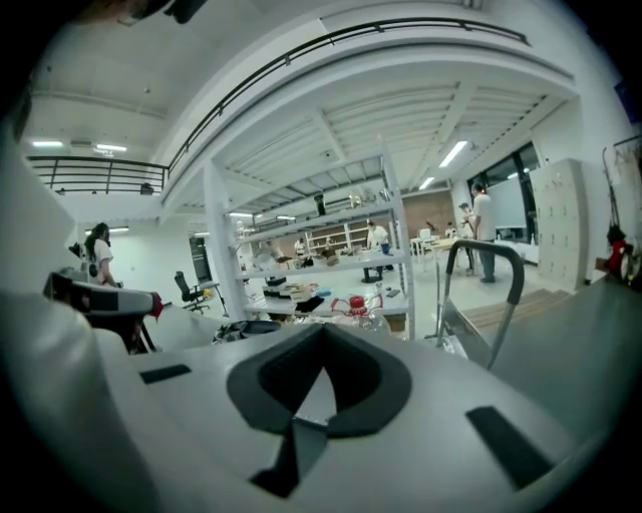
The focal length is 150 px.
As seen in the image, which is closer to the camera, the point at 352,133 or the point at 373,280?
the point at 352,133

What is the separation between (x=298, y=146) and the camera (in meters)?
2.23

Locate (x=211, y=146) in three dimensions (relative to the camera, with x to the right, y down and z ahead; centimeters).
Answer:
(-154.9, -145.3, 156.0)

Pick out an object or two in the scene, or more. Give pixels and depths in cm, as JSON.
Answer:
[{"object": "jug", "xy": [358, 309], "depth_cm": 57.1}]

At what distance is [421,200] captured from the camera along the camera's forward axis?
430.8 centimetres

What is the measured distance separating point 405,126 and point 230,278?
350.9 cm

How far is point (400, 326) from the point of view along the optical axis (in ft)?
4.52

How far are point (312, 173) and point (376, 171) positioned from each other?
71.8 centimetres

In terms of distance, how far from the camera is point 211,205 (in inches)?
65.20

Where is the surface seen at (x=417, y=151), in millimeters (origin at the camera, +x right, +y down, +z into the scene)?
(2128, -2228, 2687)

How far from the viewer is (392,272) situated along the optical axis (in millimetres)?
4088

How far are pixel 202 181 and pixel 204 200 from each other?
5.196 feet

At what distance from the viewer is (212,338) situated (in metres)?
1.59

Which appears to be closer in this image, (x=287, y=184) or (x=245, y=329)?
(x=287, y=184)

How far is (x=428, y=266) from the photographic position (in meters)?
3.77

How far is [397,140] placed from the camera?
2.29 metres

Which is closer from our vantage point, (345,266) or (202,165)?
(345,266)

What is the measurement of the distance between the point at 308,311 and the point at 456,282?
9.885 feet
